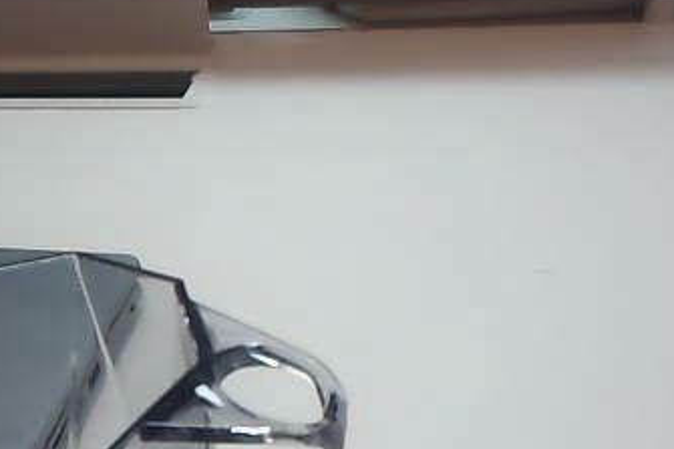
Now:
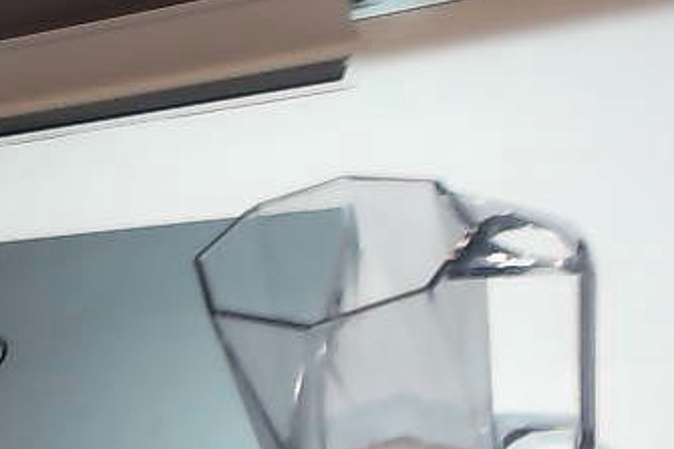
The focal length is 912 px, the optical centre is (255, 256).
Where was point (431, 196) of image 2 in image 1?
[171, 302]
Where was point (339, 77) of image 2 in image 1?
[181, 93]
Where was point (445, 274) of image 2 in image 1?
[137, 434]
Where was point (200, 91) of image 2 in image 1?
[27, 83]
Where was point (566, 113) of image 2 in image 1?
[406, 178]
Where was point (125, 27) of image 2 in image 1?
out of view
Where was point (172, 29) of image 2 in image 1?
[8, 7]
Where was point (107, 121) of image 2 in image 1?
out of view
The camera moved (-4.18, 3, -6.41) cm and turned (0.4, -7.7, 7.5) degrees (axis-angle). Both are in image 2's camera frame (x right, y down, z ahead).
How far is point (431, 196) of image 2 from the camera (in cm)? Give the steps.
Same point in image 1: (171, 302)
Lens distortion: small
Without the rotation = (171, 302) rotated by (-0.4, 7.7, -7.5) degrees = (301, 311)
Parallax in x = 301 - 431 = -130 px
Pixels from centre = 301 - 255 = 46 px
Depth = (focal length · move right - pixels from centre · move ahead) / parallax = (912 · (-4.18) - 46 · (-6.41)) / (-130) = (-3812.16 - (-294.86)) / (-130) = -3517.3 / (-130) = 27.1 cm
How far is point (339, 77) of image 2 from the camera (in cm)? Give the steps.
Same point in image 1: (181, 93)
Lens distortion: small
Without the rotation = (181, 93) rotated by (-0.4, 7.7, -7.5) degrees = (283, 103)
Parallax in x = 283 - 339 = -56 px
Pixels from centre = 283 - 255 = 28 px
Depth = (focal length · move right - pixels from centre · move ahead) / parallax = (912 · (-4.18) - 28 · (-6.41)) / (-56) = (-3812.16 - (-179.48)) / (-56) = -3632.68 / (-56) = 64.9 cm
